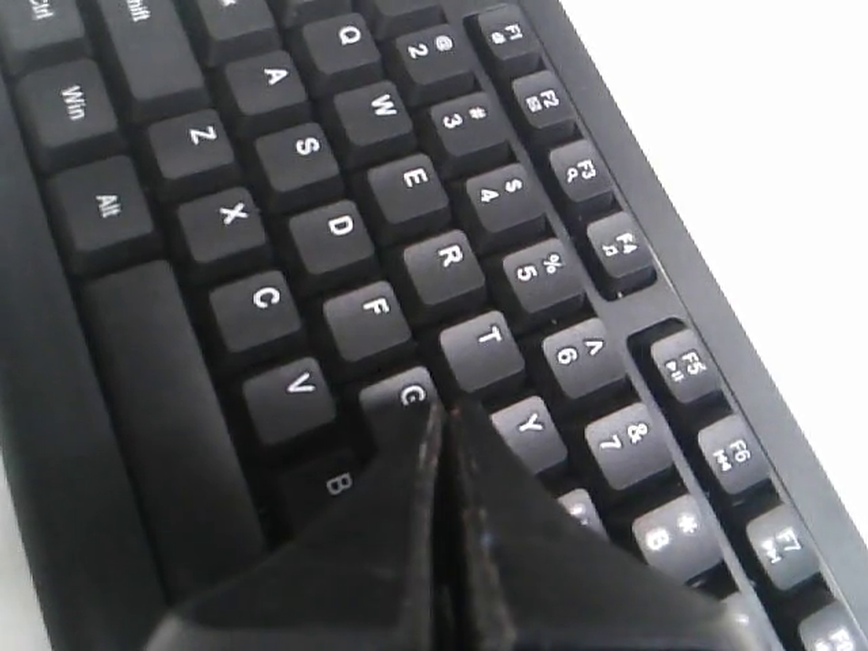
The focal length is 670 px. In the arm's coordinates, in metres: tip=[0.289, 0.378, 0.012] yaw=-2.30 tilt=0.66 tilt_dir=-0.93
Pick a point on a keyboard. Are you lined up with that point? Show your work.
Keyboard: pixel (300, 220)
Spot straight below the gripper: (437, 485)
Offset right in the image ≈ -0.030 m
Offset up in the image ≈ 0.051 m
Image right, in the arm's axes = (cos(yaw), sin(yaw)) = (cos(-2.30), sin(-2.30)) = (-0.666, -0.746)
Image up, in the arm's axes = (-sin(yaw), cos(yaw)) = (0.746, -0.666)
Move = offset right · image right + offset up · image up = -0.030 · (-0.666, -0.746) + 0.051 · (0.746, -0.666) = (0.058, -0.012) m
Goal = tip + move = (0.289, 0.378) + (0.058, -0.012) = (0.347, 0.366) m
Length of the move = √(0.058² + (-0.012)²) = 0.059 m
Lined up (within 0.02 m)? 0.059 ≥ 0.02, so no
